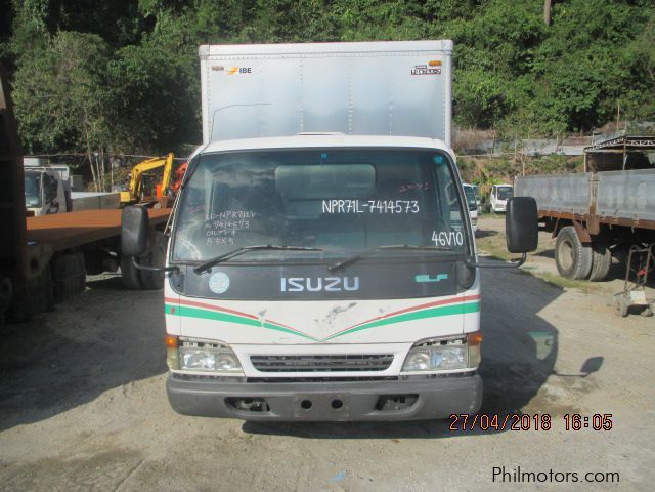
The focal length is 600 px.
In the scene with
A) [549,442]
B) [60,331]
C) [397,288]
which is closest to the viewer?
[397,288]

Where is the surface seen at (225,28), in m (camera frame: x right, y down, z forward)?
(-4.88, -10.42, 28.67)

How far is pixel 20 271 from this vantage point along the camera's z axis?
228 inches

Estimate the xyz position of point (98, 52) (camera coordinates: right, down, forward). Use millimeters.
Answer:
(-9699, -8180, 25375)

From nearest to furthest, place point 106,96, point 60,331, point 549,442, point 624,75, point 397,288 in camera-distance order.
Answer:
point 397,288 → point 549,442 → point 60,331 → point 106,96 → point 624,75

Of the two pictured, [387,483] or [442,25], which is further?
[442,25]

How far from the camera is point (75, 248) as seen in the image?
8258mm

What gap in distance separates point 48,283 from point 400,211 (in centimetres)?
526

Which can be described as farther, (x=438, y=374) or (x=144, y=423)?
(x=144, y=423)

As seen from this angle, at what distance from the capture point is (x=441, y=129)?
561 centimetres

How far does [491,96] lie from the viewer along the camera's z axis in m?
32.8

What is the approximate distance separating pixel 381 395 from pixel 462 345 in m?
0.60

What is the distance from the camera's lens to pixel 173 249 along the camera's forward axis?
154 inches

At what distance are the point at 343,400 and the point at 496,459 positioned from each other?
1237mm

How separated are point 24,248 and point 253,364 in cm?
329

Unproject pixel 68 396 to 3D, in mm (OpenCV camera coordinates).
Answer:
(-2307, 1333, 5320)

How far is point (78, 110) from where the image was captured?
2586cm

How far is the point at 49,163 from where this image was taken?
87.7 ft

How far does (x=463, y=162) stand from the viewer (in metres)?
31.5

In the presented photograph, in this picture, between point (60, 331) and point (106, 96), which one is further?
point (106, 96)

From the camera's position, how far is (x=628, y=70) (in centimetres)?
3162

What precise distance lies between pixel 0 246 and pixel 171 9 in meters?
30.8

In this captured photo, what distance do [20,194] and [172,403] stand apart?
10.2 ft
